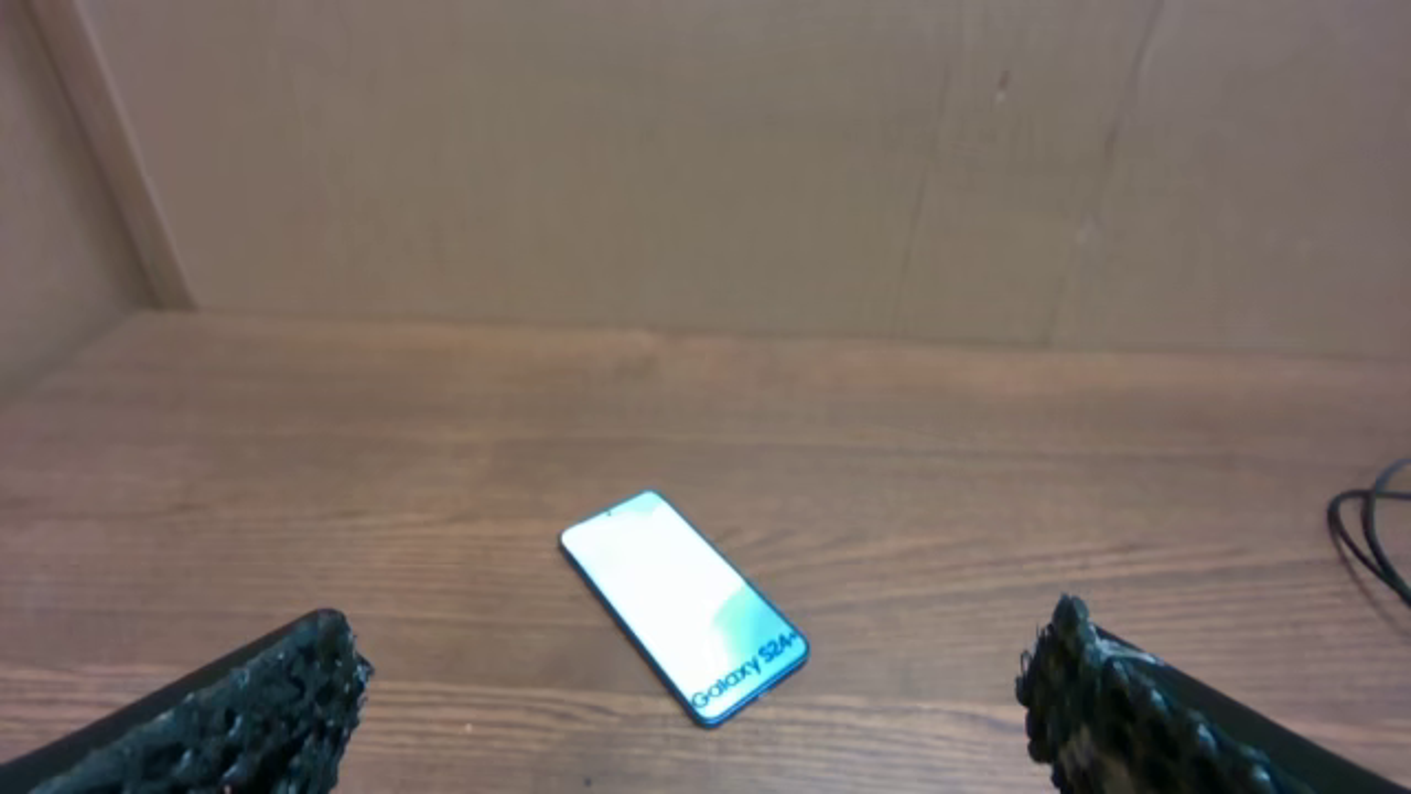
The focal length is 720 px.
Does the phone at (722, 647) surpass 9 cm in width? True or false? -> False.
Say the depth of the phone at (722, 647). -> Maybe 38.6 cm.
